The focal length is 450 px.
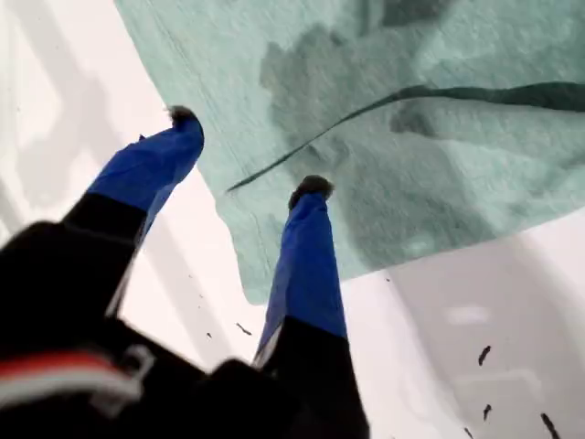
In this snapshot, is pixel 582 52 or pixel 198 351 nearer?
pixel 582 52

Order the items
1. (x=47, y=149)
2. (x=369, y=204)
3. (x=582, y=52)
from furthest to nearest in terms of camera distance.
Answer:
(x=47, y=149) → (x=369, y=204) → (x=582, y=52)

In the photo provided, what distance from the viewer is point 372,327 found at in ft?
0.753

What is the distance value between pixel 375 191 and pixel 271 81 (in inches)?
2.62

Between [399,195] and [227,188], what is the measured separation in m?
0.094

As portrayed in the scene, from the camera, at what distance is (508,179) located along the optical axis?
162 mm

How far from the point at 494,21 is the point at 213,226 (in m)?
0.170

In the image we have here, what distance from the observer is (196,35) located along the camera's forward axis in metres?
0.207

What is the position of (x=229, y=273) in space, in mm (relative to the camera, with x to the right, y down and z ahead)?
(-36, 32, 267)

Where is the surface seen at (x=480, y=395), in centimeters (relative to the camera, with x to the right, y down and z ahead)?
(9.0, 8.3, 21.3)

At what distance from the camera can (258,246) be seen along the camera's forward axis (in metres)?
0.245

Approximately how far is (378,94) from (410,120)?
0.055ft

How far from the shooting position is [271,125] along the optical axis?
208 mm

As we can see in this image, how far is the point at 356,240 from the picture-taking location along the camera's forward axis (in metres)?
0.209

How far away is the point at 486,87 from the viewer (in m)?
0.159

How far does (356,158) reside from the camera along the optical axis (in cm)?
19.1

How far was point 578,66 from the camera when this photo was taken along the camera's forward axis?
14.3cm

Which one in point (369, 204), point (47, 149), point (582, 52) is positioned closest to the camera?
point (582, 52)

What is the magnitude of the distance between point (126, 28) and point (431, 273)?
189mm

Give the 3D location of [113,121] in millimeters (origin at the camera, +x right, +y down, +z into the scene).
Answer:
(-101, -57, 260)

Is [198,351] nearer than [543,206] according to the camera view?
No

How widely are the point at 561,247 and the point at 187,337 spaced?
240mm

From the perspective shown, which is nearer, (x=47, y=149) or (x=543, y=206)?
(x=543, y=206)
